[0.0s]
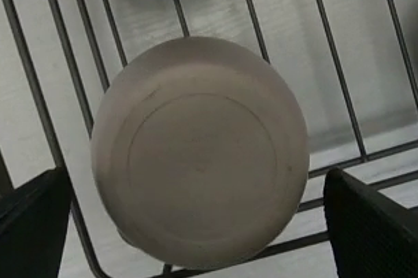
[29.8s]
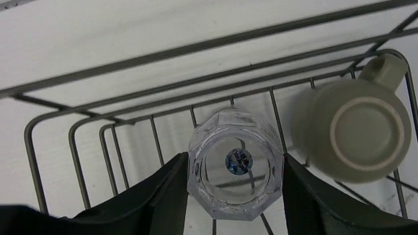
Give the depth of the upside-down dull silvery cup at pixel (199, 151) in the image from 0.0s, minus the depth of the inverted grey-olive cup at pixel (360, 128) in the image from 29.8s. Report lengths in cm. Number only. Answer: -2.2
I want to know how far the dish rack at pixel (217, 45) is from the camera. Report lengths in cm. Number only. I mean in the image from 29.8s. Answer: 12.2
